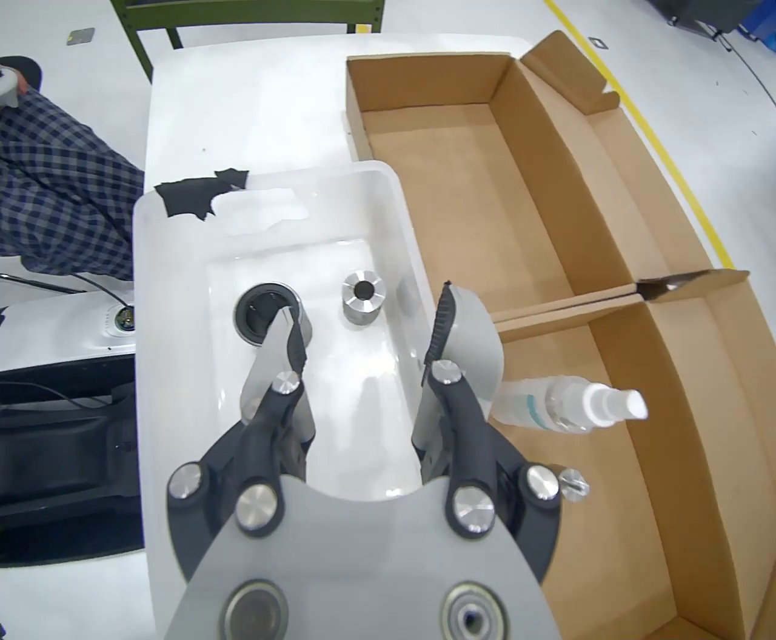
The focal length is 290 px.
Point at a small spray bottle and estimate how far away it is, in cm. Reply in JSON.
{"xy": [564, 403], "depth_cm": 18.3}
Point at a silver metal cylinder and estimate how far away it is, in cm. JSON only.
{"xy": [362, 297], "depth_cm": 24.9}
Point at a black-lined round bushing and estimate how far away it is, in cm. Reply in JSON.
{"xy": [268, 308], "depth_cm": 23.9}
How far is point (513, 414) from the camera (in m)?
0.23
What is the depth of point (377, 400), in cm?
27.2
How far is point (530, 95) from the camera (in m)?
0.33
